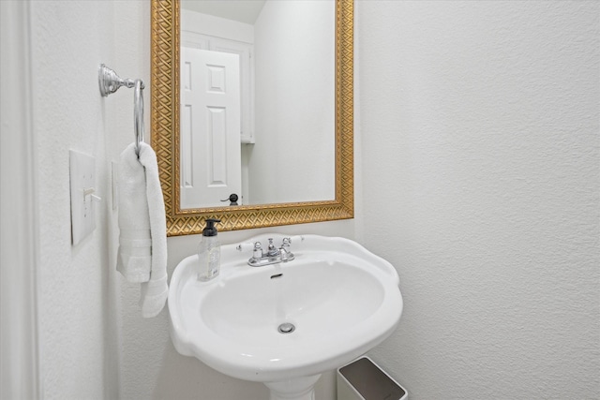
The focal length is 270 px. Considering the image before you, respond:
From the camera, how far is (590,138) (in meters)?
0.55

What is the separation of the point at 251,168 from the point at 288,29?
576mm

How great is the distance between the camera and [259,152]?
104cm

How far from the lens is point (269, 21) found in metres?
1.05

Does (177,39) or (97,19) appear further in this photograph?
(177,39)

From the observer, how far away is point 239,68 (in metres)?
0.99

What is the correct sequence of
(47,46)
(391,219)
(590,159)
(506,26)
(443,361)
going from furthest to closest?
(391,219), (443,361), (506,26), (590,159), (47,46)

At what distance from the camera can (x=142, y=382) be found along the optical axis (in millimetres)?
866

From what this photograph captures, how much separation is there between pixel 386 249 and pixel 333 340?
0.59 metres

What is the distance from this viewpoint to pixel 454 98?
79 cm

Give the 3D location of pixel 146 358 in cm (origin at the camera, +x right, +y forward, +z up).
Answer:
(-48, 87, -50)

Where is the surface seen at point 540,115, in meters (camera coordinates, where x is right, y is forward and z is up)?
(0.54, 0.62, 0.19)

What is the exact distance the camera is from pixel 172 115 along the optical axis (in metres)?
0.86

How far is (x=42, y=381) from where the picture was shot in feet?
0.80

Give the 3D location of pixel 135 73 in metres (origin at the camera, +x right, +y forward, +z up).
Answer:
(-0.49, 0.82, 0.38)

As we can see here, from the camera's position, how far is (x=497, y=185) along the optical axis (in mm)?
697

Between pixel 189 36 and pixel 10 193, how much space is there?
87cm

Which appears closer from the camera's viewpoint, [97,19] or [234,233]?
[97,19]

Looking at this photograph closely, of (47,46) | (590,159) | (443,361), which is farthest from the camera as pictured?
(443,361)

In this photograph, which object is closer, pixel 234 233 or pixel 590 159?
pixel 590 159

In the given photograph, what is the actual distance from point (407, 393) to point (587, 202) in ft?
2.62

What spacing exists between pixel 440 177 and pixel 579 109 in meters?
0.33

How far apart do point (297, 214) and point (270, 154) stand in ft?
0.83
